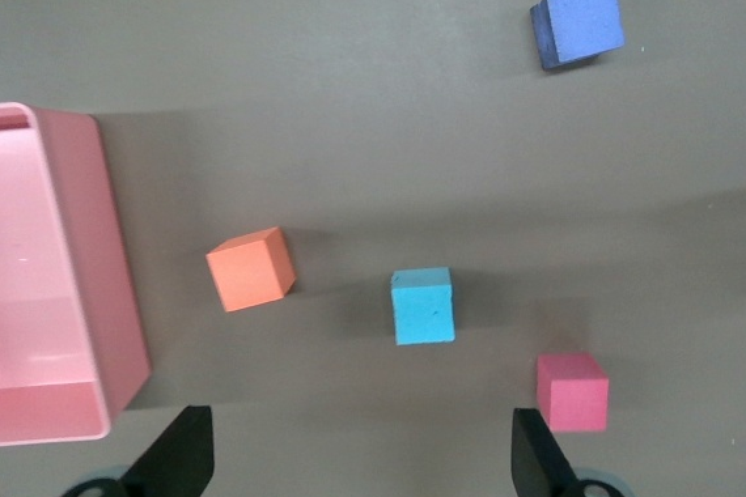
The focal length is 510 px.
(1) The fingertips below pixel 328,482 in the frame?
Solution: No.
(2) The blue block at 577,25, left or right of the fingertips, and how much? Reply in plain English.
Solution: Roughly 16.7 cm to the right for the blue block at 577,25.
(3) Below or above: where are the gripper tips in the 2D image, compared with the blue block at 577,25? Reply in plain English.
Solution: The gripper tips appear below the blue block at 577,25 in the 2D image.
